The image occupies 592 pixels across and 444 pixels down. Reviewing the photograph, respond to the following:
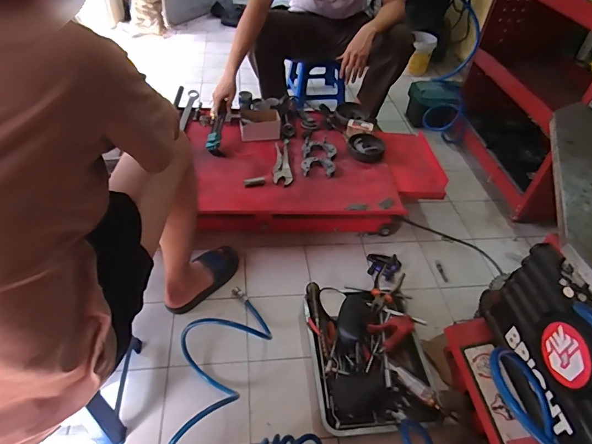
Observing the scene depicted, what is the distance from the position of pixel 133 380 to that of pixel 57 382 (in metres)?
0.429

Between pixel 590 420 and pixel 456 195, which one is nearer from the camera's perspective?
pixel 590 420

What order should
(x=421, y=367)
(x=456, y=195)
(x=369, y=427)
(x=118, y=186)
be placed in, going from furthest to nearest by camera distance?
(x=456, y=195) → (x=421, y=367) → (x=369, y=427) → (x=118, y=186)

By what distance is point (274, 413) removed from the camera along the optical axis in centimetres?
99.1

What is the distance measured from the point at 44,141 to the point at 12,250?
0.139m

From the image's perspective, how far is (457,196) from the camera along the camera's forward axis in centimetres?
168.0

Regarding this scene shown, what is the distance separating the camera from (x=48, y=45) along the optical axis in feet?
1.525

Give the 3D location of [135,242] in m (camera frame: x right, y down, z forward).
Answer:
(-0.302, 0.038, 0.762)

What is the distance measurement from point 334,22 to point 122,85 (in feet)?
5.138

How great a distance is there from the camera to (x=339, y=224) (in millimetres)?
1445

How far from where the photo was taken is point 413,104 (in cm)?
217.8

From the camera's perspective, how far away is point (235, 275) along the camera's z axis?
4.169 feet

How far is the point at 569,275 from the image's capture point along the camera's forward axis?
560 mm

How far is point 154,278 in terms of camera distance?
1211 mm

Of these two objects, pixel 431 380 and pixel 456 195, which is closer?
pixel 431 380

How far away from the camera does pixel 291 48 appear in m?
1.919

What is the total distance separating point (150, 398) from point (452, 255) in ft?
3.445

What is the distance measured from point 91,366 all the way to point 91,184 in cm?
29.8

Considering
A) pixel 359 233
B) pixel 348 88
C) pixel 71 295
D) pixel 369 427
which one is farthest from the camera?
pixel 348 88

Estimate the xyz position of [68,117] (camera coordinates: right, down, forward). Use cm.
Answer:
(-27.5, -12.6, 49.0)

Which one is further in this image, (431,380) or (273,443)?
(431,380)

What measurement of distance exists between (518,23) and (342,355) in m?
1.582

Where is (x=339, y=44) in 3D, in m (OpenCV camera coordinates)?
(0.208, -0.856, 1.953)
